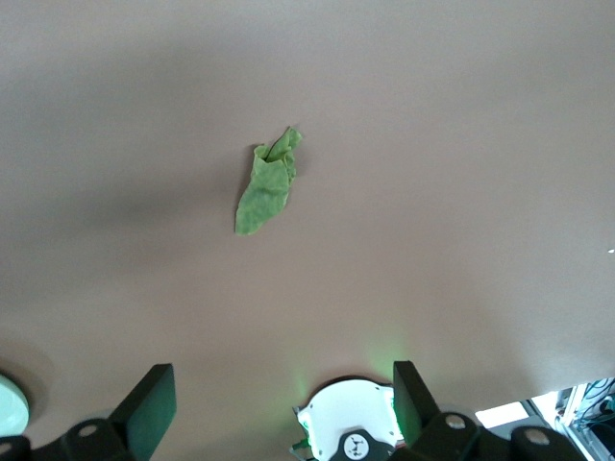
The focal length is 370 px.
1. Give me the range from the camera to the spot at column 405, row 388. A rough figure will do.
Around 13 cm
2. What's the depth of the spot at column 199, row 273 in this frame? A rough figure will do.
Around 49 cm
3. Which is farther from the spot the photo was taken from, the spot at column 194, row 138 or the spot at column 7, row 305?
The spot at column 7, row 305
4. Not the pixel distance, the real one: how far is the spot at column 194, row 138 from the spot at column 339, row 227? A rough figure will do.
Around 21 cm
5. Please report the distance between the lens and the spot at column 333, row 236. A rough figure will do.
Around 50 cm
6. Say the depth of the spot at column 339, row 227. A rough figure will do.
Around 49 cm
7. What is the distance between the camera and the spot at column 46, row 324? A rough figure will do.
Around 50 cm
